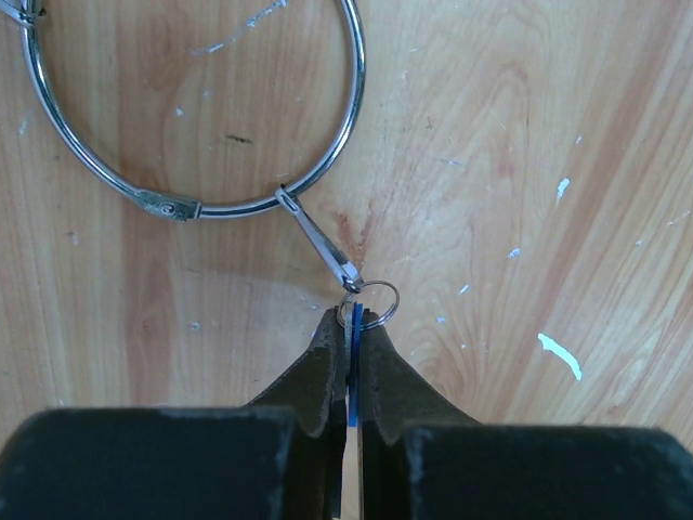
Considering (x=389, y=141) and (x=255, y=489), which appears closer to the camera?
(x=255, y=489)

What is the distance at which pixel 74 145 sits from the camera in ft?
0.420

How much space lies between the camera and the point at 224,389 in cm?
17.1

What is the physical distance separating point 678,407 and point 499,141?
16.0cm

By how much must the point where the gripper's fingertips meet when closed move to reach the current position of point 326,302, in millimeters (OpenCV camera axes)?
(-9, -4, 11)

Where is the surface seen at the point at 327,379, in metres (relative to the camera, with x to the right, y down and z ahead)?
(-0.004, 0.023, 0.090)

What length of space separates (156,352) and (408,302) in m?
0.088

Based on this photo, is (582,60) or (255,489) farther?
(582,60)

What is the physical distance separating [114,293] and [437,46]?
12.2cm

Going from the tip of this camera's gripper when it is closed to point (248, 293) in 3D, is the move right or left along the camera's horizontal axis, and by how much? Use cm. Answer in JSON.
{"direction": "left", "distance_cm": 3.4}

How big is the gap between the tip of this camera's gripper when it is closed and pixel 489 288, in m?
0.052

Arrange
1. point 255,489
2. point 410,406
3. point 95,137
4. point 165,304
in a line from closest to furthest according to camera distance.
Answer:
point 255,489 < point 410,406 < point 95,137 < point 165,304

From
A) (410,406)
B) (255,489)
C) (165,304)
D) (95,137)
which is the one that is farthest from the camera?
(165,304)

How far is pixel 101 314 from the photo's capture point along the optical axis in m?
0.152

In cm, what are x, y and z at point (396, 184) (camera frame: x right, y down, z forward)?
(1.6, -2.3, 14.4)

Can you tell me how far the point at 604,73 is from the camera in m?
0.137

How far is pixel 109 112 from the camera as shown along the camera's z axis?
126 millimetres

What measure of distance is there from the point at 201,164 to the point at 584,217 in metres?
0.125

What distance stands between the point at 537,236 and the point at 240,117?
10.3 centimetres

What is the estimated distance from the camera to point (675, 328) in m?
0.185

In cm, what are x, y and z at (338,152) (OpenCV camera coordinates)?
(-0.2, -3.1, 13.7)

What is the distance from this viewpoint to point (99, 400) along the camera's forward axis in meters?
0.167

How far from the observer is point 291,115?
0.433ft

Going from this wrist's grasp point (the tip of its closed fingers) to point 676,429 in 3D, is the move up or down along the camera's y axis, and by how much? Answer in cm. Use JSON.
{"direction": "down", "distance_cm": 6.1}

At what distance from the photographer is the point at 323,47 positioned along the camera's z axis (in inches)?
4.93

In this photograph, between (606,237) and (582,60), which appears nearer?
(582,60)

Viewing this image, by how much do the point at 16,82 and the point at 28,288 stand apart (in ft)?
0.200
